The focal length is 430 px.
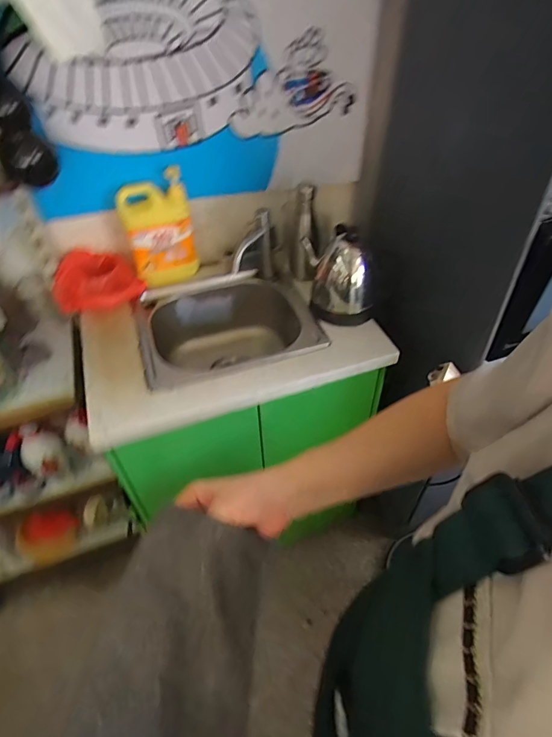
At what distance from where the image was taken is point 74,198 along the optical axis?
0.95 m

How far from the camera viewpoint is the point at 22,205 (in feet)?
2.81

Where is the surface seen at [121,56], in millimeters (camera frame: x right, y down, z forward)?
(-295, -594, 816)

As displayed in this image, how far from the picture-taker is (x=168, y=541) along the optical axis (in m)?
0.35

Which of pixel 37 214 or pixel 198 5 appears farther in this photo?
pixel 37 214

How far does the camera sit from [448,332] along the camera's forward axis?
91.1cm

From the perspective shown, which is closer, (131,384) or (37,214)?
(131,384)

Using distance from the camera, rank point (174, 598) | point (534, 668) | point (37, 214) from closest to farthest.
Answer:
1. point (534, 668)
2. point (174, 598)
3. point (37, 214)

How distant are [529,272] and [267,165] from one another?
64.1 cm

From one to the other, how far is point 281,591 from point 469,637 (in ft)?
4.17

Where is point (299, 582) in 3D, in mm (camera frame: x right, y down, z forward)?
(74, 679, 1355)

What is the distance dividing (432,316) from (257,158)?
0.55 meters

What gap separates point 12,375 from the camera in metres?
0.86

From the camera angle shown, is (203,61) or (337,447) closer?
(337,447)

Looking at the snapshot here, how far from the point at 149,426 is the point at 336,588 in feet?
3.08

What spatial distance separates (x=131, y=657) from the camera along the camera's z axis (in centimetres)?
30.8

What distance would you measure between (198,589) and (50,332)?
85.5 centimetres

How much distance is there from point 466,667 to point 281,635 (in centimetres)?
125.6

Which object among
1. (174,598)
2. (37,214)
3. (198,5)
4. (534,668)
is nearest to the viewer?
(534,668)

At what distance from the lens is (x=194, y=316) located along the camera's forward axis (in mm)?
1092

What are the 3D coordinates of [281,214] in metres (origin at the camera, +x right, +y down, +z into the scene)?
(0.012, -0.367, 1.019)

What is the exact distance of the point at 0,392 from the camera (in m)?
0.85

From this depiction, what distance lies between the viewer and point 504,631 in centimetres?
18.3
